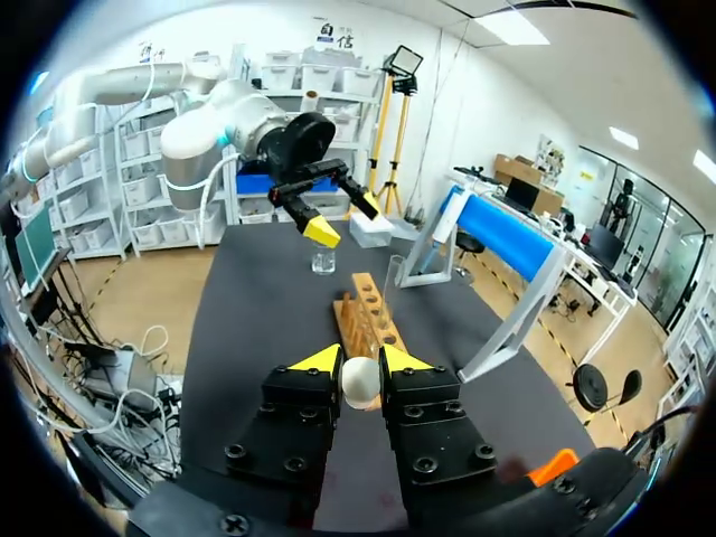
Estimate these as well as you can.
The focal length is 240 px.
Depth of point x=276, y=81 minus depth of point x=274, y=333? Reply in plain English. The gap is 3.1 ft.
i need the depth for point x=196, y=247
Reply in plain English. 6.2 ft from the camera.
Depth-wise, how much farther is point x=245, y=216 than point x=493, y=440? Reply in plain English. Around 5.3 ft, I think.
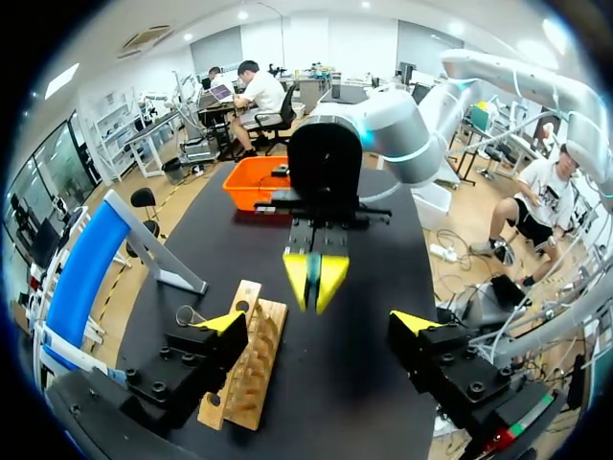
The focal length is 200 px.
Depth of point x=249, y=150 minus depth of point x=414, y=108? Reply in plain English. The gap is 6.1 ft.
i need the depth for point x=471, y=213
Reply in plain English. 5.4 ft from the camera.
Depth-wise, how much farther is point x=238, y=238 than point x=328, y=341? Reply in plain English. Around 0.5 ft, I think.
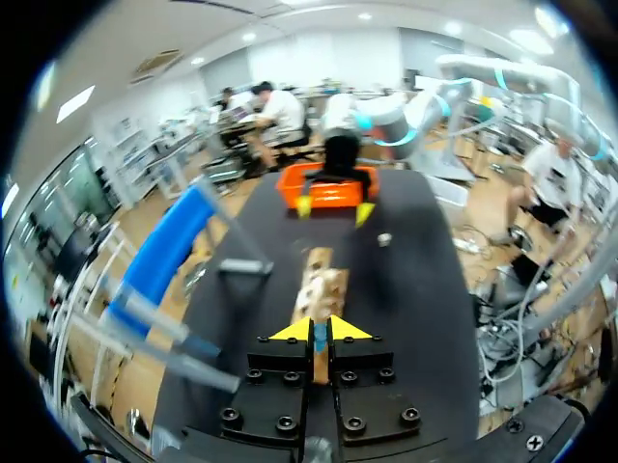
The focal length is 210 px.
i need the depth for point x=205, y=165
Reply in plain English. 8.5 ft from the camera.
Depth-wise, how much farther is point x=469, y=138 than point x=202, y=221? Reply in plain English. Around 8.6 ft, I think.
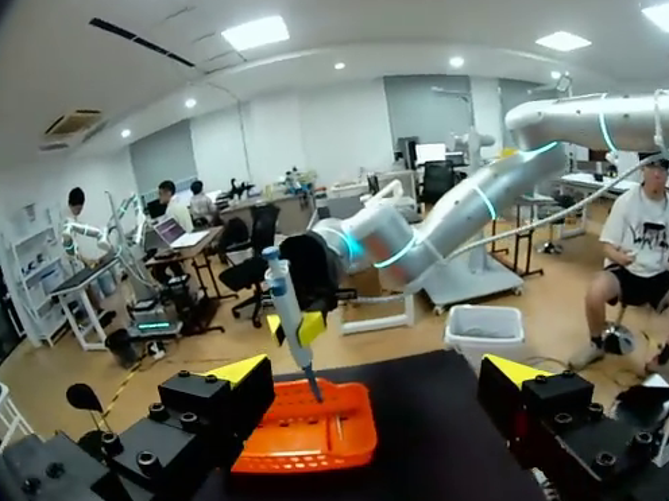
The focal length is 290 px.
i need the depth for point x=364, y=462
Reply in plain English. 1.2 ft from the camera.
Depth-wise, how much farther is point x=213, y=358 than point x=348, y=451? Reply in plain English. Around 4.9 ft, I think.
